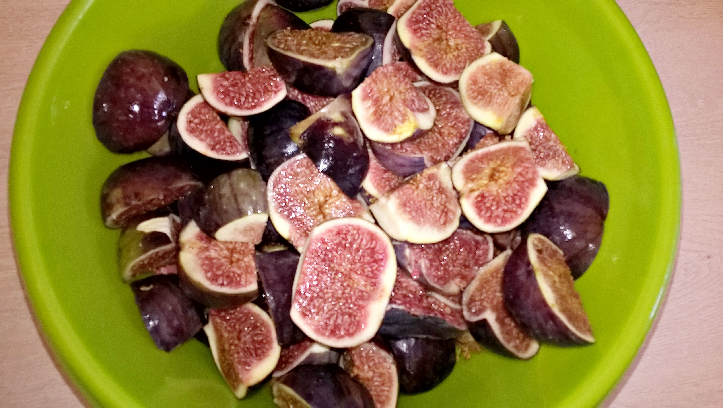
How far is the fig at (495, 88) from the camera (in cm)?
32.2
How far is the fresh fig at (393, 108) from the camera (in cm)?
31.5
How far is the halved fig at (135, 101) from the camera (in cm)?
32.2
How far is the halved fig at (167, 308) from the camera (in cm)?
30.7
